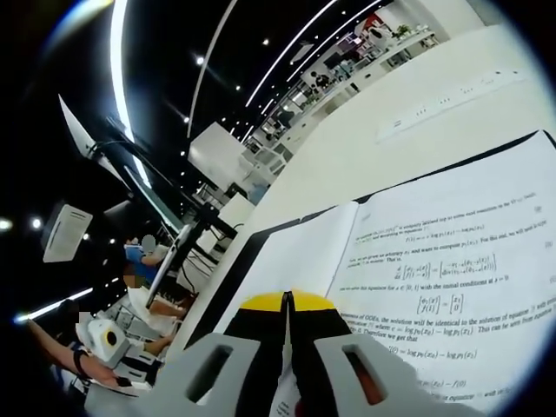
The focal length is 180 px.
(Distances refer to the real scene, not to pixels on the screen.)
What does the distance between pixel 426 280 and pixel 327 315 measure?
0.172 ft

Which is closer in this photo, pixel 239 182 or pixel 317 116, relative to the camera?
pixel 317 116

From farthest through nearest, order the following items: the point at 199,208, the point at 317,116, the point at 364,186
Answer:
the point at 317,116 → the point at 199,208 → the point at 364,186

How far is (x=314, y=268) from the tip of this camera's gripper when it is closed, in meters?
0.034

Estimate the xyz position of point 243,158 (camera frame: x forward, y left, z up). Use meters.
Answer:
(3.607, 0.857, 1.113)

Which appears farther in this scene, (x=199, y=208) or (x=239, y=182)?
(x=239, y=182)

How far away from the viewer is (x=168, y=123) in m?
2.947

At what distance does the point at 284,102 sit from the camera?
485.2 cm

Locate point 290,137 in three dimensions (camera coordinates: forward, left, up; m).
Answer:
(2.550, -0.077, 1.102)

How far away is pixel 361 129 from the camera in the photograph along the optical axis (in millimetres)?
311

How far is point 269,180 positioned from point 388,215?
11.614 feet

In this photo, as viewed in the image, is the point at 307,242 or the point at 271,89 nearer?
the point at 307,242

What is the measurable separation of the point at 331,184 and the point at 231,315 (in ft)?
0.751

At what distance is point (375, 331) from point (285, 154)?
10.257ft

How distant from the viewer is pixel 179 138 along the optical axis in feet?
11.981

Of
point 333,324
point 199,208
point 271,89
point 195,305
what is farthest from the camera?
point 271,89

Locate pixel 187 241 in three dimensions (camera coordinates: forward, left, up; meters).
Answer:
(0.445, 0.266, -0.080)

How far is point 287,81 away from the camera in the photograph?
15.269ft

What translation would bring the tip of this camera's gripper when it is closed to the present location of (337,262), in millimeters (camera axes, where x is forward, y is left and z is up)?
(4, -35, 24)

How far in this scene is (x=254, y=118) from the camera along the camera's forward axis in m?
5.088

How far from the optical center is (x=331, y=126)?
56.2 cm

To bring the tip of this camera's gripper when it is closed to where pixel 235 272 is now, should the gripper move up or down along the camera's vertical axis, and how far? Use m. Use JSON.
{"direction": "down", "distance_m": 0.050}

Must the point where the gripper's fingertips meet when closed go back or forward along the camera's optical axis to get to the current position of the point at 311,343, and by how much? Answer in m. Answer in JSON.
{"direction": "back", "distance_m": 0.069}

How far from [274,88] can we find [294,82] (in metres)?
0.650

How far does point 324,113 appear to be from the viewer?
7.658 ft

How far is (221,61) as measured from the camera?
2.624 meters

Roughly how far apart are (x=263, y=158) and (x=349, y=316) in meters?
3.329
